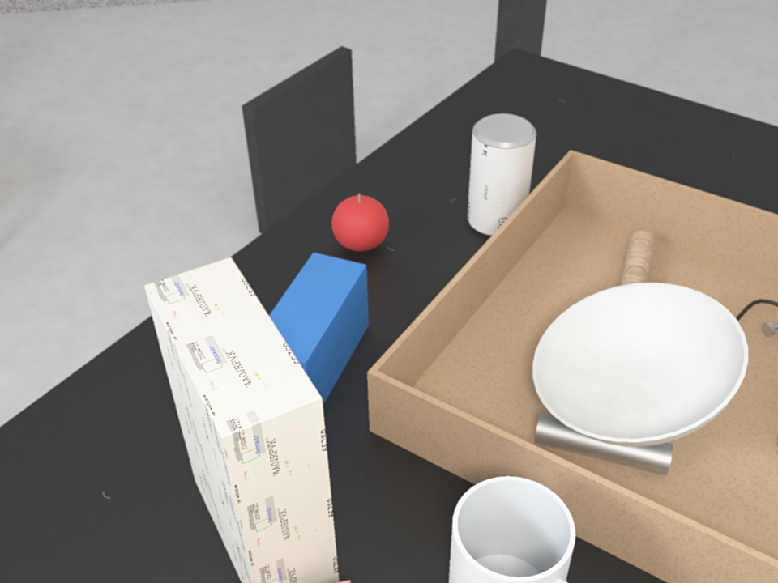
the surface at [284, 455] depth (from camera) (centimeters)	52.6
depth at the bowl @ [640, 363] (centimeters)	76.5
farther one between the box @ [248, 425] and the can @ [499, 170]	can
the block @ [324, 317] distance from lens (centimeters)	76.5
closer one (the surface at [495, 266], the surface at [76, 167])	surface at [495, 266]
